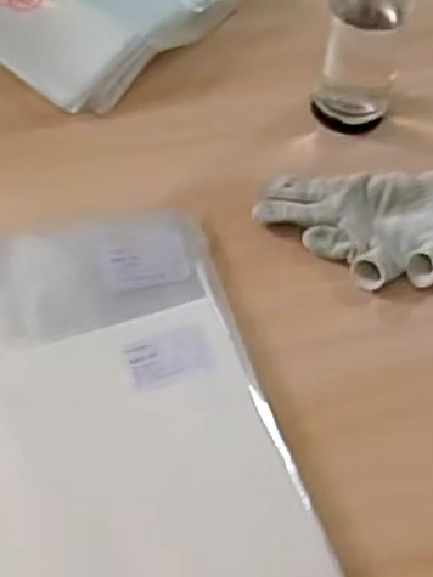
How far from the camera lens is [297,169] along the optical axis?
68.2 centimetres

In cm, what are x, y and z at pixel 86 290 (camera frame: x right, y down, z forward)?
(-8.9, 0.2, 58.1)

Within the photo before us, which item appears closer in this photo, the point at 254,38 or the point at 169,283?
the point at 169,283

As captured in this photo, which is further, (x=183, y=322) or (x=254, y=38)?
(x=254, y=38)

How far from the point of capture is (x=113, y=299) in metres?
0.58

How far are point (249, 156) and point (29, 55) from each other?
0.687ft

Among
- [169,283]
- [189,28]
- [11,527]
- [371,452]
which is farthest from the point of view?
[189,28]

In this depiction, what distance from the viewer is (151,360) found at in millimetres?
567

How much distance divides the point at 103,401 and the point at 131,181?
7.77 inches

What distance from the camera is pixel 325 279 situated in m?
0.62

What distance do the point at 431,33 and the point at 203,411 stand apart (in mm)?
428

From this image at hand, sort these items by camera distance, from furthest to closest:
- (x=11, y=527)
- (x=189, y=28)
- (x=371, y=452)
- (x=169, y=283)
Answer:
1. (x=189, y=28)
2. (x=169, y=283)
3. (x=371, y=452)
4. (x=11, y=527)

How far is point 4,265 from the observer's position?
0.58 meters

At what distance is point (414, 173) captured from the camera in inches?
26.09

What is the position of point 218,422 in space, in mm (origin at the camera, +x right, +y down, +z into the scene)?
(1, 87, 547)

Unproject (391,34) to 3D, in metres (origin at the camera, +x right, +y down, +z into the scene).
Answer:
(0.134, -0.194, 0.654)

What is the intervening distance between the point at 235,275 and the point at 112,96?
201mm

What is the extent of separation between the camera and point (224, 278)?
0.62 meters

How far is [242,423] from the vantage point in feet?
1.79

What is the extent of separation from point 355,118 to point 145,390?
31.3cm

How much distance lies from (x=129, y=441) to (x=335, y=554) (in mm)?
145

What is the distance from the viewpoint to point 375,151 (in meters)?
0.70

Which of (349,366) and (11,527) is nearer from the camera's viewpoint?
(11,527)
